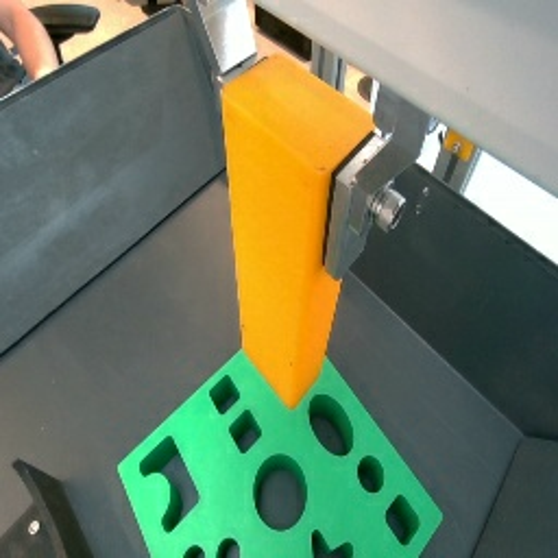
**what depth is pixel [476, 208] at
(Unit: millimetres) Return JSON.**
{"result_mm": 351}

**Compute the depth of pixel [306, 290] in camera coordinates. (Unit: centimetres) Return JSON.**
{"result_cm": 14.2}

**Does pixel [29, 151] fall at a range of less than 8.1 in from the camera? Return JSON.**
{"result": false}

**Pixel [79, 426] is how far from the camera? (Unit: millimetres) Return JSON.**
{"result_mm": 408}

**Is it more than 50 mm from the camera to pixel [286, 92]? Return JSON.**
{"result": true}

